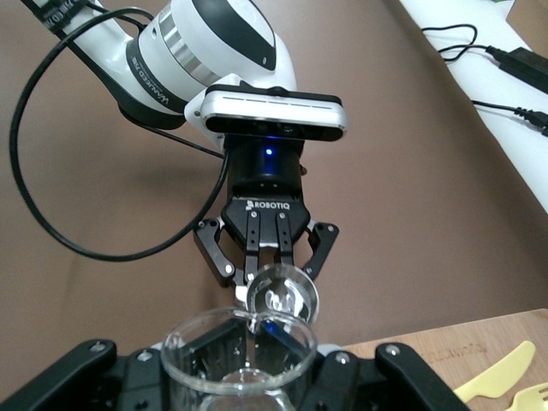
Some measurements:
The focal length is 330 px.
Is the surface at (68, 181) less than 0.3 m away from where the picture was taken?
Nope
Taking 1 m as the threshold, is the surface at (369, 19) beyond it from the camera?
Nope
Estimate how far from the lens the surface at (326, 309) is. Answer in m.
About 0.378 m
What is the direct line distance between the surface at (326, 309) and the surface at (285, 301), in m?
About 0.182 m
